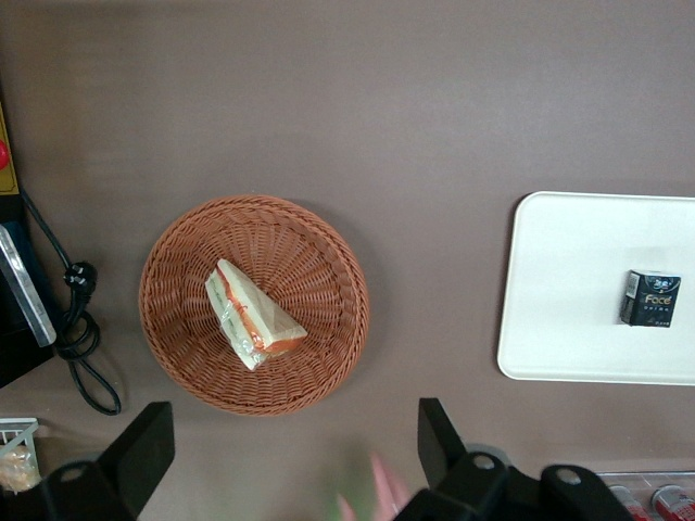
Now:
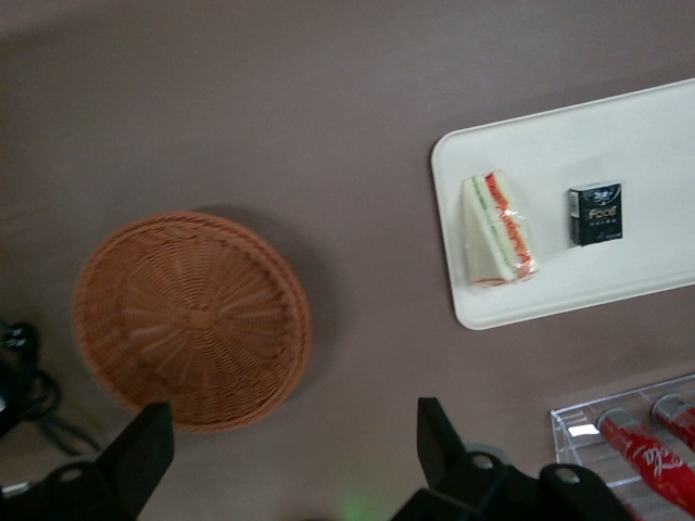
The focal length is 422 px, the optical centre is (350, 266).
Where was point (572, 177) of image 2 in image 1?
[636, 260]
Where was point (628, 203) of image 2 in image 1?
[682, 297]
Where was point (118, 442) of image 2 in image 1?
on the gripper
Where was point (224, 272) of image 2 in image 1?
[295, 265]
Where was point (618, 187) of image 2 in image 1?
[678, 280]
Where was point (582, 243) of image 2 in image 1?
[631, 323]
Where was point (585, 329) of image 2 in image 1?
[610, 403]
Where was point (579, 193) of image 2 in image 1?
[641, 276]
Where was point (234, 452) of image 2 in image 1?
[247, 438]
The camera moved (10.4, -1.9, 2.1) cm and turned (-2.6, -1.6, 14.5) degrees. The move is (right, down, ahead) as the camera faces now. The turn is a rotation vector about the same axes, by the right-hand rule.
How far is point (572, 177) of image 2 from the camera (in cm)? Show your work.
In image 1: (636, 260)
Lens distortion: small
Corrected for the turn = (636, 260) rotated by (2.6, 1.6, -14.5) degrees = (642, 166)
Disparity in x = 642 - 572 = 70 px
Pixels from centre = 642 - 350 = 292 px
Depth = (focal length * move right - pixels from centre * move ahead) / disparity = (422 * 10.4 - 292 * 2.1) / 70 = (4388.8 - 613.2) / 70 = 3775.6 / 70 = 53.9 cm
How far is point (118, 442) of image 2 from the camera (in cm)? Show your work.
In image 1: it moves with the camera, so can't triangulate
Estimated depth: about 11.5 cm
